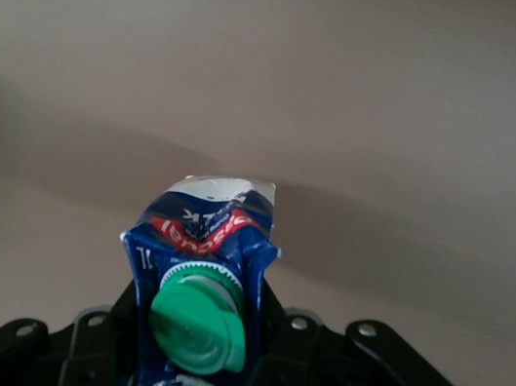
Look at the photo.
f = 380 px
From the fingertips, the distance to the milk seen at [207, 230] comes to 4 cm.
